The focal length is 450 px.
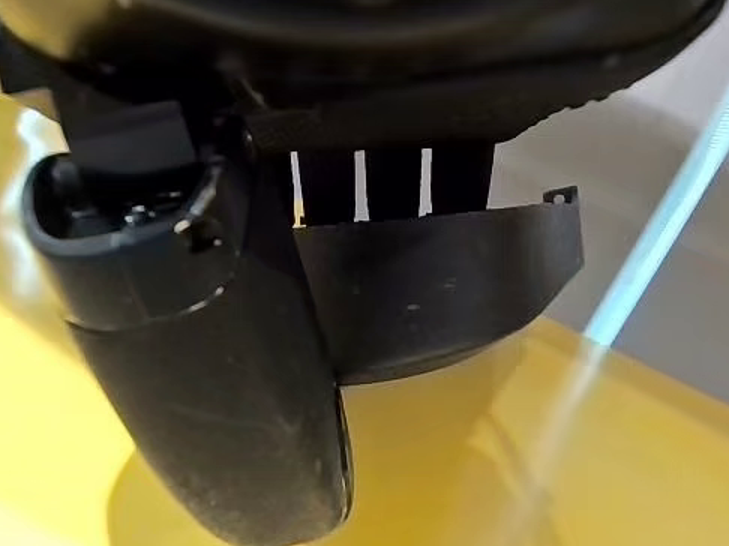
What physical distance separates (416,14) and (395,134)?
0.017 m

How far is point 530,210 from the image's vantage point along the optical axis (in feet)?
0.305

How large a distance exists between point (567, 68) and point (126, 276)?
5.8cm

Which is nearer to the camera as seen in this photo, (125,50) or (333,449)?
(125,50)

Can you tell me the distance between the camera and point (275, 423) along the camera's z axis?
0.067 metres

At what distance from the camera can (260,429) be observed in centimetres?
6.7

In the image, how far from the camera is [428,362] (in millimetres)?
84

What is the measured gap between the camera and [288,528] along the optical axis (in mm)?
81

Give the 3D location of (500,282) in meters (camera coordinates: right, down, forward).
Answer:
(0.026, 0.002, 0.088)

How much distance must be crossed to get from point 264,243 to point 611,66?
0.157 feet

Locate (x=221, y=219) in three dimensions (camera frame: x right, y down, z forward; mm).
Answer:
(-18, -7, 54)

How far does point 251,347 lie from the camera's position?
0.200 feet

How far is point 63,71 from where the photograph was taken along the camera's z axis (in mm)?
53

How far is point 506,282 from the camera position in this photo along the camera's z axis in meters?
0.088

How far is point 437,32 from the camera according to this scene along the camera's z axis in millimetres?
49

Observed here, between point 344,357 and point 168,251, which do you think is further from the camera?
point 344,357

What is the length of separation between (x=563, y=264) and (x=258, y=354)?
7.0cm

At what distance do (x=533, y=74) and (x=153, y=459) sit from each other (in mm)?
75

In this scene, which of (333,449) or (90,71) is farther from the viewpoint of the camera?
(333,449)

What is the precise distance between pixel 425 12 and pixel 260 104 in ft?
0.074

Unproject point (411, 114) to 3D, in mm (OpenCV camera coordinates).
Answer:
(6, -21, 60)
